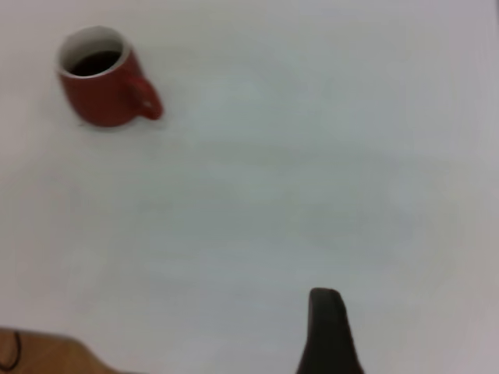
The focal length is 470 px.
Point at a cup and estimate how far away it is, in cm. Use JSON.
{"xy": [102, 97], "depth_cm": 53.9}
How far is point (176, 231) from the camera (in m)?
0.52
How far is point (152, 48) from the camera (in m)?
0.65
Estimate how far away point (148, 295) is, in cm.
48.8
